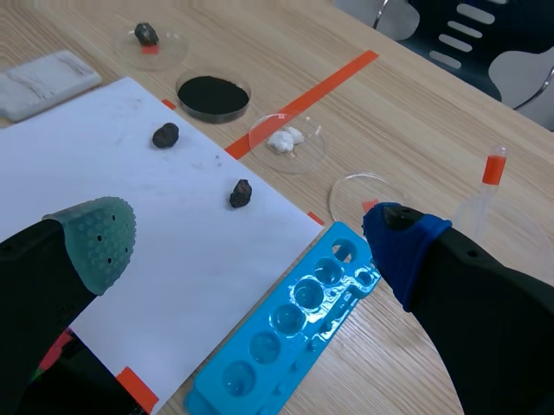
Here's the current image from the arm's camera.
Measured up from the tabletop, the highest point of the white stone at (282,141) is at 16 millimetres.
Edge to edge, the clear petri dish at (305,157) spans 91 millimetres.
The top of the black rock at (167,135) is 21 millimetres above the tabletop.
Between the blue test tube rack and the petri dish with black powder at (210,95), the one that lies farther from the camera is the petri dish with black powder.
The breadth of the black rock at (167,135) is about 30 millimetres.
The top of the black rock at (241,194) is 22 millimetres above the tabletop.
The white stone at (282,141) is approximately 27 millimetres in width.
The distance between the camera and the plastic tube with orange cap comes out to 249 millimetres.
